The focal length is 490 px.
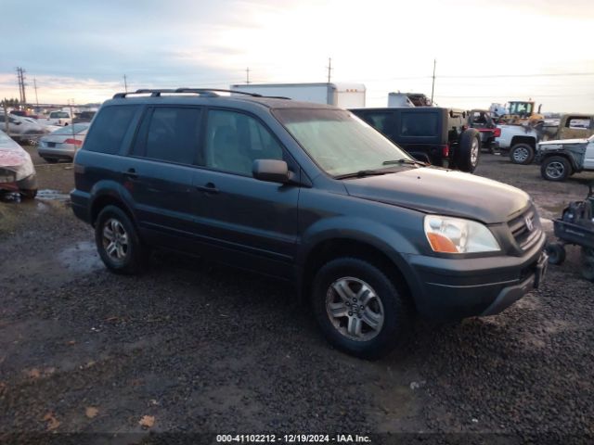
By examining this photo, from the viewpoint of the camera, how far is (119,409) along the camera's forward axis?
9.71ft

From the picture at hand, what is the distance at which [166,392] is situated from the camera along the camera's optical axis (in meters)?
3.14

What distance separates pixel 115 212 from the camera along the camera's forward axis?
5.13 meters

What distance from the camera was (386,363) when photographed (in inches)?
138

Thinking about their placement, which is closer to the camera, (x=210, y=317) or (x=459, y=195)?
(x=459, y=195)

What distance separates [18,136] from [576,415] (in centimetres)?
2321

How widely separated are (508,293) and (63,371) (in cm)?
307

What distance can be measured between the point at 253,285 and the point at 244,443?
2376 millimetres

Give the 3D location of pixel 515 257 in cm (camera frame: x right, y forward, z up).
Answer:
(147, 328, -23)

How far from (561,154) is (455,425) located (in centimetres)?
1318

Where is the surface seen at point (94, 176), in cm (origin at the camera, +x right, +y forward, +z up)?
(-220, 527, 50)

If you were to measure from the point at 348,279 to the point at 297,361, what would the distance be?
0.70 meters

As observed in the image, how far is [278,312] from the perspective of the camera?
4.35 meters

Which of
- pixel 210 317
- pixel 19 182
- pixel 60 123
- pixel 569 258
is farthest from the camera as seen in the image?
pixel 60 123

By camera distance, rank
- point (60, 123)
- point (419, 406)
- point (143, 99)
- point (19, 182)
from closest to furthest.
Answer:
1. point (419, 406)
2. point (143, 99)
3. point (19, 182)
4. point (60, 123)

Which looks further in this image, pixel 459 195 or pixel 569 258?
pixel 569 258

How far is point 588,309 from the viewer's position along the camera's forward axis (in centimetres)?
448

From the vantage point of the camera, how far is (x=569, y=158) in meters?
13.7

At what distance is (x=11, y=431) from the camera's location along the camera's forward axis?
2754mm

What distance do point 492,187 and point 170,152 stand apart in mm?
2868

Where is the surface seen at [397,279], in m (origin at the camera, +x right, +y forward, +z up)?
(0.69, 3.34, -0.39)

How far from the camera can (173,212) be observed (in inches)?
178
